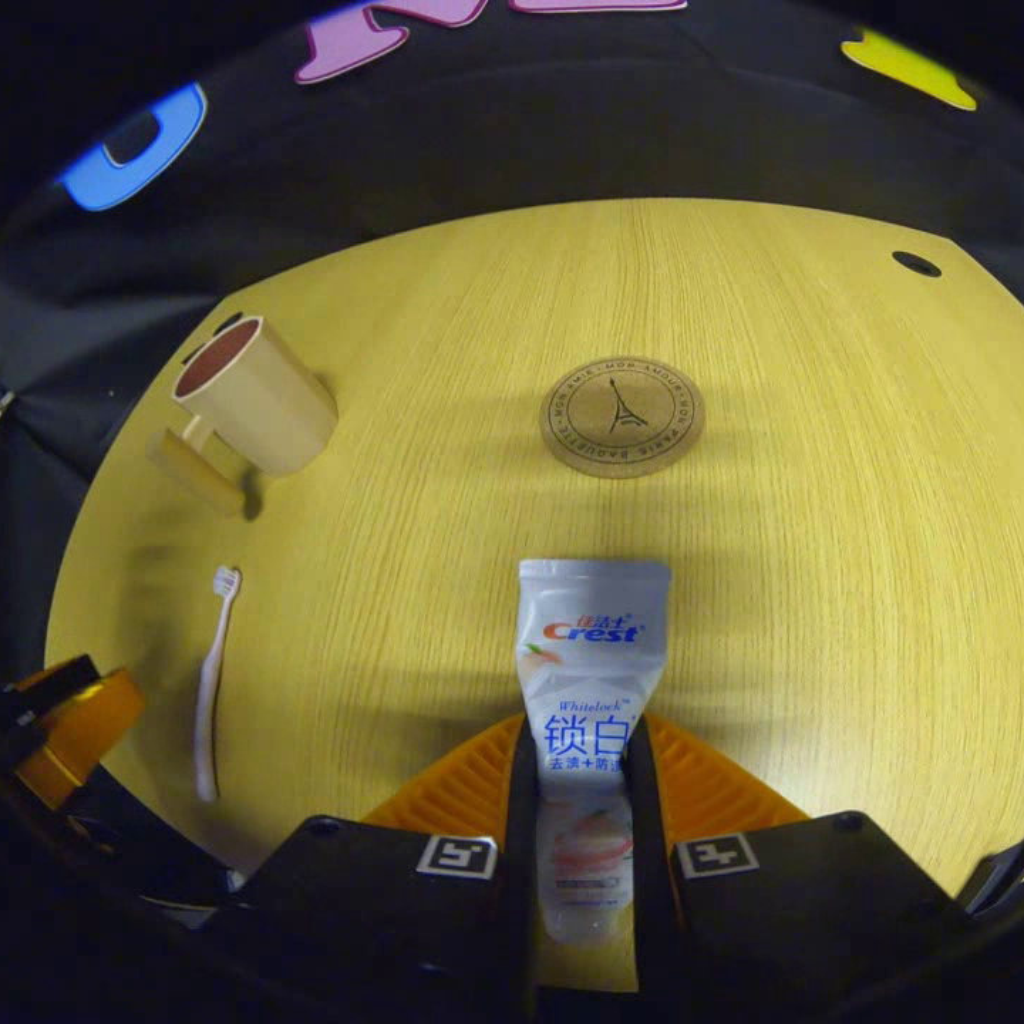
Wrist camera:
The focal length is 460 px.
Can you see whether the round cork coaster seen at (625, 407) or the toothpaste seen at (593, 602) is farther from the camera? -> round cork coaster
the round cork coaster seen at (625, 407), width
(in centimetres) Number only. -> 9.4
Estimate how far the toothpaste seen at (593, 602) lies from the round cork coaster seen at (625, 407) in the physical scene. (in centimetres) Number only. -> 16.3
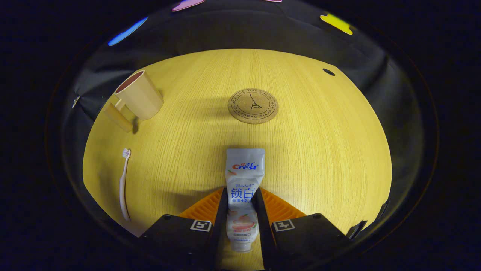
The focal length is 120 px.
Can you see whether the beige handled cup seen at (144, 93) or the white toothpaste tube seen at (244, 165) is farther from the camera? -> beige handled cup
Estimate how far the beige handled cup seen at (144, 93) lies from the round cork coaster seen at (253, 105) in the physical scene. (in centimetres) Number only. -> 21.5
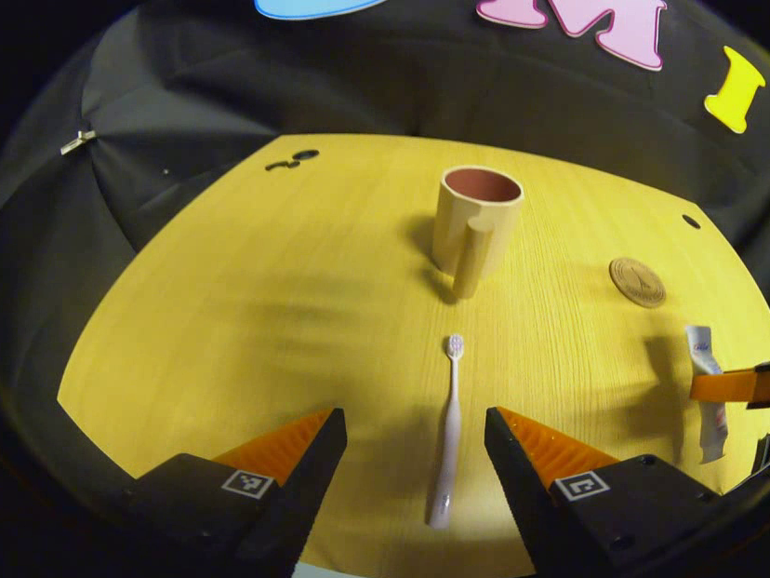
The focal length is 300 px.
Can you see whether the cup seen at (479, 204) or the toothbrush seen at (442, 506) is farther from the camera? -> cup
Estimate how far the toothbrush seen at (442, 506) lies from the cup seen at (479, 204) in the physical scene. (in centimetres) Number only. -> 25.8
